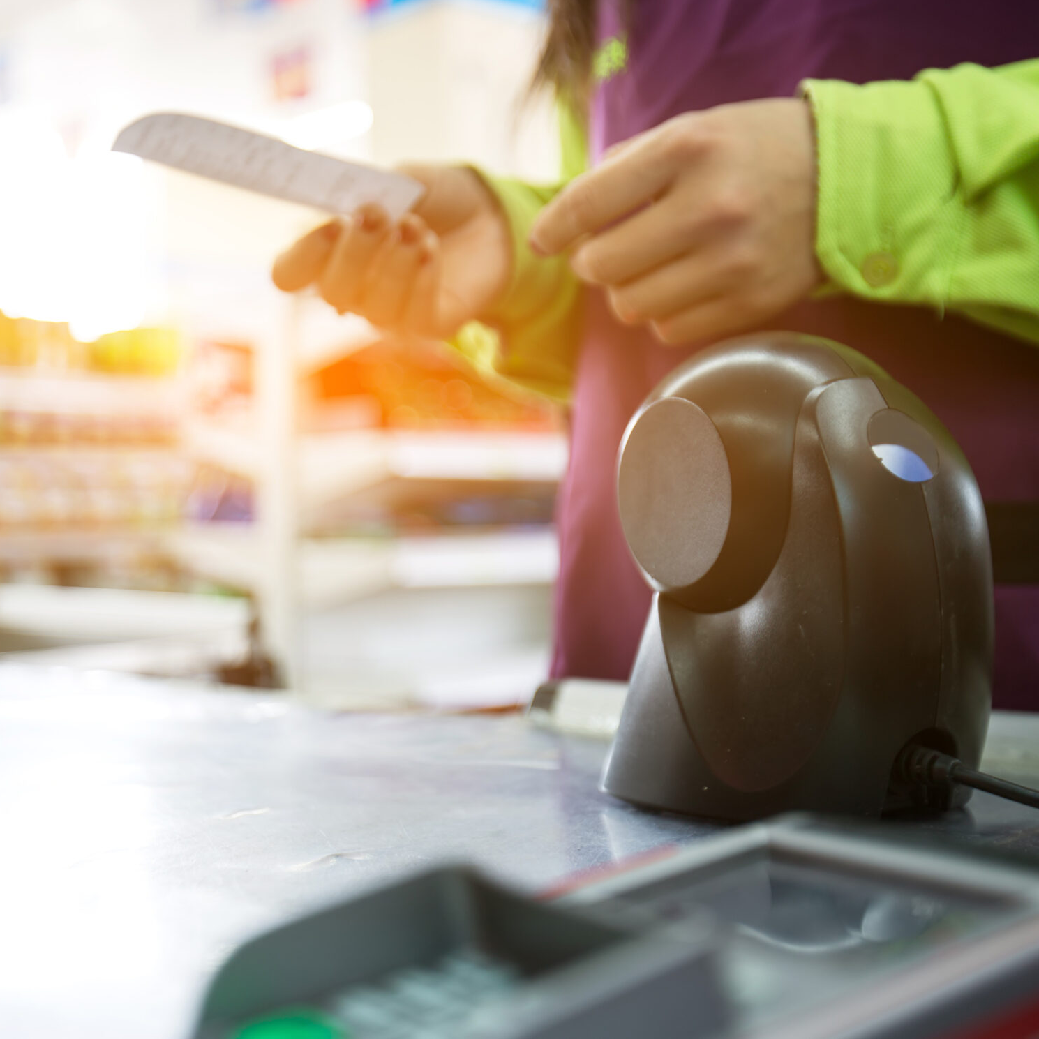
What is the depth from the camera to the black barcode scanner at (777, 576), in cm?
47.8
